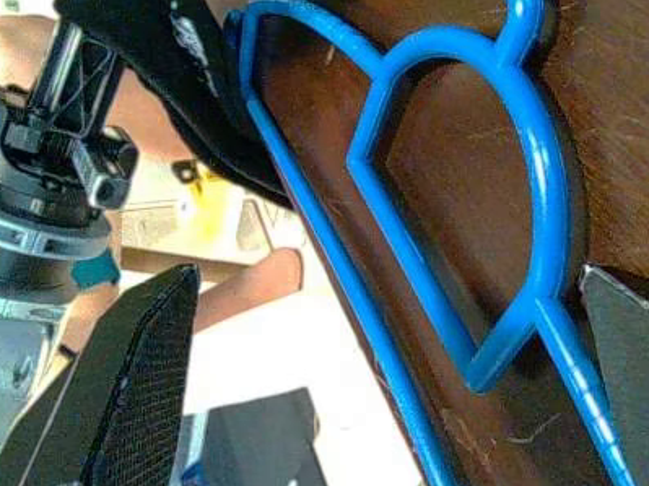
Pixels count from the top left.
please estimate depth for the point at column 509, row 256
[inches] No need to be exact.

~5 inches

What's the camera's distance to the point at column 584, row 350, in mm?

~105 millimeters

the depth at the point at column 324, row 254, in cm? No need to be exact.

~20 centimeters

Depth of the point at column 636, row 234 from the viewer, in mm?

~101 millimeters

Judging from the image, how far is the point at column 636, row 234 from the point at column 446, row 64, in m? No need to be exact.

~0.05 meters

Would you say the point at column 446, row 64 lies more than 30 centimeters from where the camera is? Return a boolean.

false

